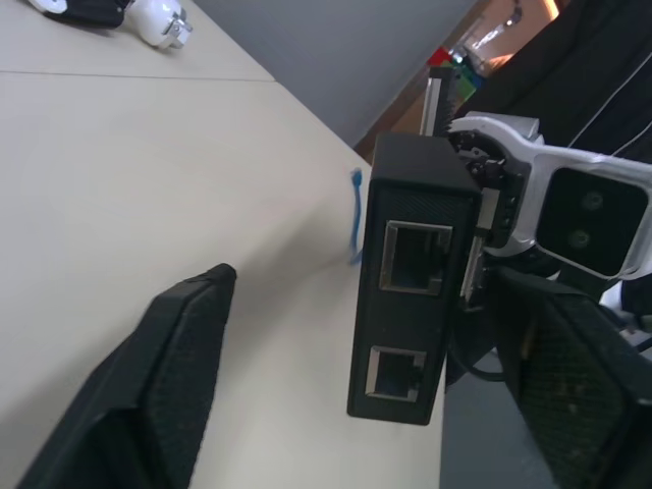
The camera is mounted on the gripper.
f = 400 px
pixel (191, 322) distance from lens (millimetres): 72
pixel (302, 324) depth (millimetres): 281
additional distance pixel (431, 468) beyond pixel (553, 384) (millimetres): 196
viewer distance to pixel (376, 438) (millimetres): 252
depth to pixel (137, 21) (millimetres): 401
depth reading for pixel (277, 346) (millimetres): 250
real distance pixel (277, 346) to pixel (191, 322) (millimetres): 185
